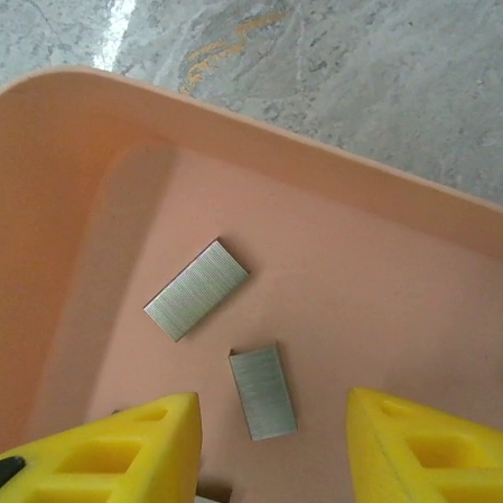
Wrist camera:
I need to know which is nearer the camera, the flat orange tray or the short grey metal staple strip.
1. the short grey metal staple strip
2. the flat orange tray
2.

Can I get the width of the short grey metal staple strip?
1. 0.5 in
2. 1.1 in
1.

